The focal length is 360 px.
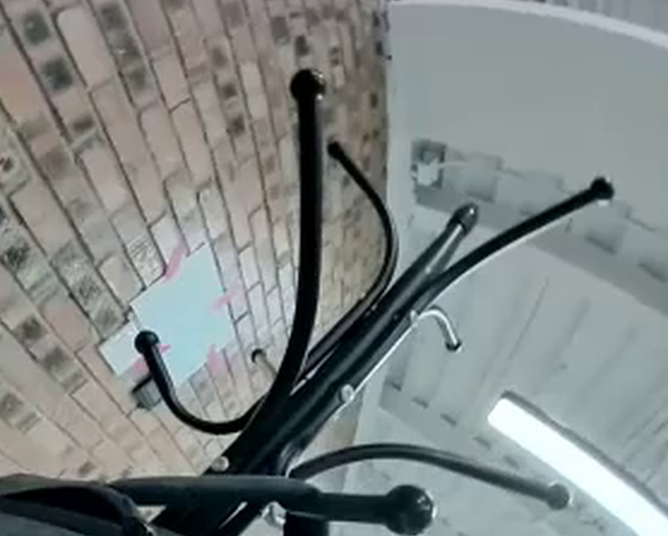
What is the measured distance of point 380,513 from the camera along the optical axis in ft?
0.46

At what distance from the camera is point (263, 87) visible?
2.502ft

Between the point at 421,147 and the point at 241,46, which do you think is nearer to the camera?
the point at 241,46

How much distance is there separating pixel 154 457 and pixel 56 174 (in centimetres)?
76.3

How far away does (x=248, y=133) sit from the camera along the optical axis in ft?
2.50

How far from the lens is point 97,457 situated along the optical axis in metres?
0.62

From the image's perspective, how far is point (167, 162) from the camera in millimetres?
606

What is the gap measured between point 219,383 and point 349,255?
0.64 metres

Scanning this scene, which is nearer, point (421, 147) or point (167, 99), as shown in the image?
point (167, 99)

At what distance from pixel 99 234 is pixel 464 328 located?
6.571 ft

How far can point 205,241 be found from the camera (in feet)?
2.42

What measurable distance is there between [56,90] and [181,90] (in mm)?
222

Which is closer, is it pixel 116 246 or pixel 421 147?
pixel 116 246

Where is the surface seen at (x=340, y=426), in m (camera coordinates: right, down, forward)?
(0.085, 0.918, 2.134)

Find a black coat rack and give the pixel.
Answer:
(320, 323)

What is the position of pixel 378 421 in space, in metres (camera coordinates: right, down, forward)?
(0.435, 1.232, 3.044)

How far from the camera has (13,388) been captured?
0.42m

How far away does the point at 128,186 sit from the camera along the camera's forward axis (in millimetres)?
549
